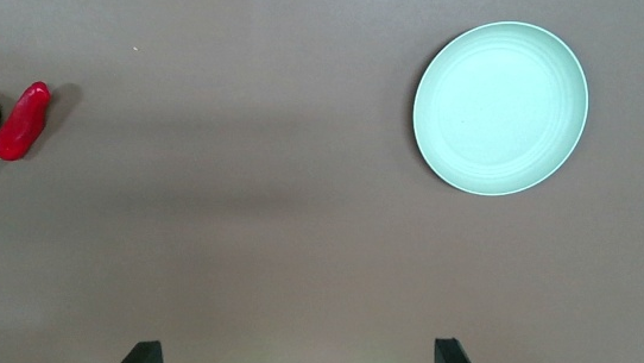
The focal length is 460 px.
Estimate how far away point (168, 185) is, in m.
0.656
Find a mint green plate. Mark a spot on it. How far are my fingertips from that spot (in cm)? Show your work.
Where the fingertips would meet: pixel (299, 348), depth ~ 16.4 cm
Mint green plate: pixel (502, 107), depth ~ 60.6 cm
Ahead = object depth - fingertip depth = 60.6 - 16.4 = 44.2 cm
Right of the fingertips ~ 23.8 cm
Down from the fingertips ~ -15.6 cm
Total distance = sqrt(ahead**2 + right**2 + down**2) = sqrt(44.2**2 + 23.8**2 + (-15.6)**2) = 52.6 cm
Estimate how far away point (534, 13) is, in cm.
57.3
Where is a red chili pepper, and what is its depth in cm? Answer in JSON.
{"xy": [21, 121], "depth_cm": 60.1}
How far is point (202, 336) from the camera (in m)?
0.728
